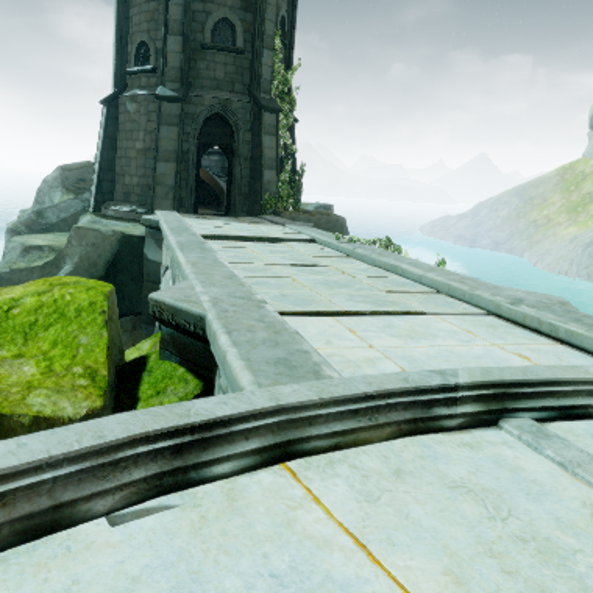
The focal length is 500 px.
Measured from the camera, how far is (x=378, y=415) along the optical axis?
294 centimetres

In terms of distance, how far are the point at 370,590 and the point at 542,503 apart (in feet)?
3.42

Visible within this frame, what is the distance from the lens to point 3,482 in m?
1.92

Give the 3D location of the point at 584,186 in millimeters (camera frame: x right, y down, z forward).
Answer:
(33239, -13190, 59668)

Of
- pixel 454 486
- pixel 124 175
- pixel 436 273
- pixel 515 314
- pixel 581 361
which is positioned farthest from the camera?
pixel 124 175

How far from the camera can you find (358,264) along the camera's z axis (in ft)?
30.2

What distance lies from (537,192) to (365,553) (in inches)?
2795

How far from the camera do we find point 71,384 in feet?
14.1

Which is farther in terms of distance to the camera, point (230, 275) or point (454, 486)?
point (230, 275)

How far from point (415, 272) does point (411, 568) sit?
611 cm

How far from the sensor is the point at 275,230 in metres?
13.0

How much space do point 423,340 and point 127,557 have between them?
3.68 metres

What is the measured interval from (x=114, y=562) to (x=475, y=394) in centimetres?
226

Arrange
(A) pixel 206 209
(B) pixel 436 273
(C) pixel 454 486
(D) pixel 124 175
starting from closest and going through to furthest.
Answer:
1. (C) pixel 454 486
2. (B) pixel 436 273
3. (D) pixel 124 175
4. (A) pixel 206 209

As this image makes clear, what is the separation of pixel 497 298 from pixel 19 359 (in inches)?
205

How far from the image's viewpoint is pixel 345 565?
193cm

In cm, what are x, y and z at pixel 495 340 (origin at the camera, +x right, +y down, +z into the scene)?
(195, 40, 523)

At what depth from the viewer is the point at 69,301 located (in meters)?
5.25

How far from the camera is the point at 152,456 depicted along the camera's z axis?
227 centimetres

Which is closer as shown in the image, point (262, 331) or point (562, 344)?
point (262, 331)

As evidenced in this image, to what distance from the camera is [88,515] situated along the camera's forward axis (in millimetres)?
1968

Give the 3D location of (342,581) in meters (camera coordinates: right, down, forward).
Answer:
(0.15, 0.96, 1.86)

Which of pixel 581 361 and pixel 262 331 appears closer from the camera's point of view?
pixel 262 331
